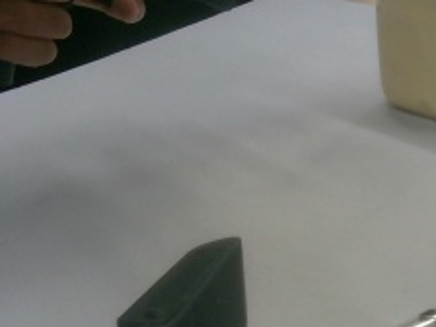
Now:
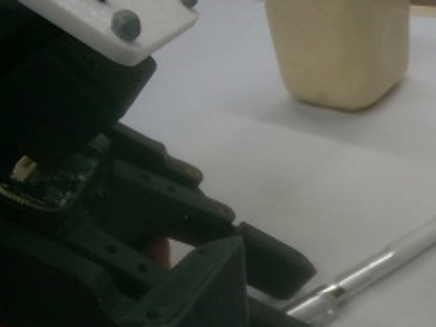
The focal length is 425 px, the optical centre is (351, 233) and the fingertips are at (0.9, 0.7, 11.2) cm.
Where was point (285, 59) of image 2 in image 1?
[388, 64]
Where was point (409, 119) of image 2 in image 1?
out of view
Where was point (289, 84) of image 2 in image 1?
[388, 90]
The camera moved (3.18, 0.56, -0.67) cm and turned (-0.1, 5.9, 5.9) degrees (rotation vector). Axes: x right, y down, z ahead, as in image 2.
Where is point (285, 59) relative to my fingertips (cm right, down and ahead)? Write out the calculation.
In image 1: (388, 64)
Lens distortion: small
Corrected for the turn = (388, 64) rotated by (0.1, -5.9, -5.9) degrees = (327, 63)
Shift in x = 327 - 285 = 42 px
Pixels from centre = 327 - 351 = -24 px
Depth = (focal length × move right - pixels from centre × move ahead) / shift = (425 × 3.18 - (-24) × (-0.67)) / 42 = (1351.5 - 16.08) / 42 = 1335.42 / 42 = 31.8 cm
Right of the camera = (x - centre x) × depth / focal length = (285 - 351) × 31.8 / 425 = -4.9 cm
Down from the camera = (y - centre y) × depth / focal length = (59 - 233) × 31.8 / 425 = -13.0 cm
From the fingertips = (right, down, depth) - fingertips = (-4.9, -13.0, 31.8) - (0.9, 0.7, 11.2) = (-5.8, -13.7, 20.6) cm
If I closed now, would that point be between the fingertips? no
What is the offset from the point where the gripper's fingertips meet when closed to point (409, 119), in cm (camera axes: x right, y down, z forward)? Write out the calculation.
In image 1: out of view, so can't triangulate
Estimated depth ≈ 30.2 cm
Right of the camera = (x - centre x) × depth / focal length = (409 - 351) × 30.2 / 425 = 4.1 cm
Down from the camera = (y - centre y) × depth / focal length = (119 - 233) × 30.2 / 425 = -8.1 cm
From the fingertips = (right, down, depth) - fingertips = (4.1, -8.1, 30.2) - (0.9, 0.7, 11.2) = (3.2, -8.8, 19.0) cm
If I closed now, would that point be between the fingertips? no
